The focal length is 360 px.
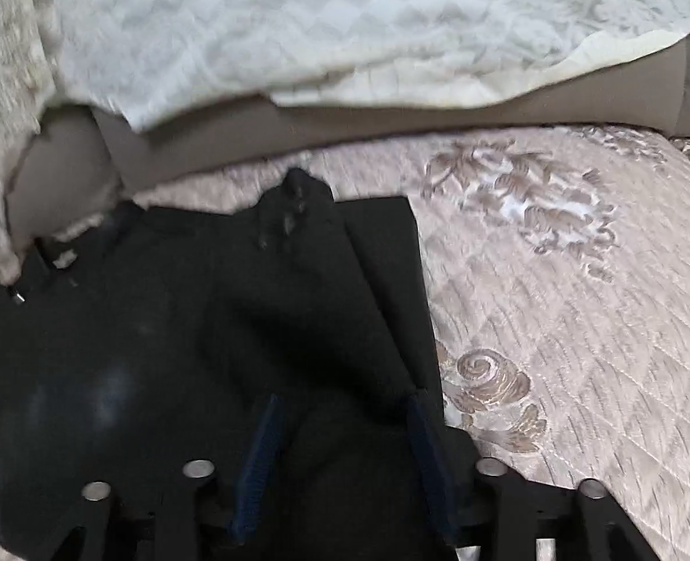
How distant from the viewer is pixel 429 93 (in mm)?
265

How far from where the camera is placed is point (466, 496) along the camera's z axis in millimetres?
71

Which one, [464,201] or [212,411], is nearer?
[212,411]

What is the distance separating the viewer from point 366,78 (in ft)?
0.85

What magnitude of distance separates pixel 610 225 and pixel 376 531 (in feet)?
0.82

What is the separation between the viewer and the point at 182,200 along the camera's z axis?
0.32m

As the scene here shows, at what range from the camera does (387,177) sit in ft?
0.91

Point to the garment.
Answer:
(298,291)

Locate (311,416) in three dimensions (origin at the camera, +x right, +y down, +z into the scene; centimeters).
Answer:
(-1.3, 5.5, 13.5)

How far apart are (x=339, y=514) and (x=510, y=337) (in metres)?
0.12

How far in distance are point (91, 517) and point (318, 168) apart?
297mm

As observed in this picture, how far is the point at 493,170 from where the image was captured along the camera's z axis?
26.3cm

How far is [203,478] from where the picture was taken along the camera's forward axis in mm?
71

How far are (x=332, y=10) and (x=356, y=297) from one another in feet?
0.80

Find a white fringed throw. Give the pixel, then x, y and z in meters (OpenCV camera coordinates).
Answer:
(287, 36), at (-0.046, -0.199, 0.238)

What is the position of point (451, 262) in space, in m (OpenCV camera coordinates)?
(0.064, -0.011, 0.210)

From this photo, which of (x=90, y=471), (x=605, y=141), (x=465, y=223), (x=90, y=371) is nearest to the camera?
(x=90, y=471)

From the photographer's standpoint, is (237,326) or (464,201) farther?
(464,201)

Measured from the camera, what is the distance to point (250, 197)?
297 mm
